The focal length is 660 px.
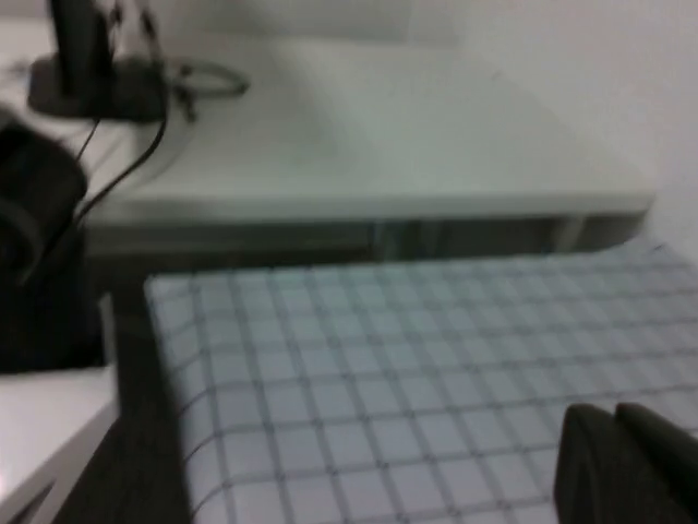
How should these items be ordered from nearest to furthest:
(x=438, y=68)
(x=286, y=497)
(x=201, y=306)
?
(x=286, y=497) < (x=201, y=306) < (x=438, y=68)

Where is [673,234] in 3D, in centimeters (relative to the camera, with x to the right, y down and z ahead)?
(39.8, -4.2, 79.7)

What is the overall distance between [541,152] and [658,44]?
180 mm

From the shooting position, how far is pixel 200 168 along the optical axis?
0.696 metres

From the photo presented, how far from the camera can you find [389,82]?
99.9cm

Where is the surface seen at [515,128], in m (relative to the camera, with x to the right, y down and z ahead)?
(0.244, -0.197, 0.925)

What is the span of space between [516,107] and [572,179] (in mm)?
213

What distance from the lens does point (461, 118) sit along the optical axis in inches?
36.51

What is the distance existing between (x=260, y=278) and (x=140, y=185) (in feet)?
0.494

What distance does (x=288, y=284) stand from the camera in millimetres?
651

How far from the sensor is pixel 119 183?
647 millimetres

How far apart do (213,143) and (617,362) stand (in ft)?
1.579

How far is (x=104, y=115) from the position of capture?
2.397ft

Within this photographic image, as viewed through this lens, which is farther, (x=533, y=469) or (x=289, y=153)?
(x=289, y=153)

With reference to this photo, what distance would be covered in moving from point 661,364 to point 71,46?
69.5 cm

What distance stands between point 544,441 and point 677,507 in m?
0.477

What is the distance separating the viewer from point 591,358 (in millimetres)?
618

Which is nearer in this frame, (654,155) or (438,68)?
(654,155)

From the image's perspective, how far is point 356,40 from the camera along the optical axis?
1219mm

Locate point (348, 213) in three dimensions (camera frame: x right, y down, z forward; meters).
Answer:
(0.008, -0.062, 0.727)

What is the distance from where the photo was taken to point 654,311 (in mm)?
689

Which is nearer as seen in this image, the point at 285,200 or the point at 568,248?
the point at 285,200

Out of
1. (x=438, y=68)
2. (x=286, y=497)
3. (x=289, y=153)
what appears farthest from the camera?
(x=438, y=68)
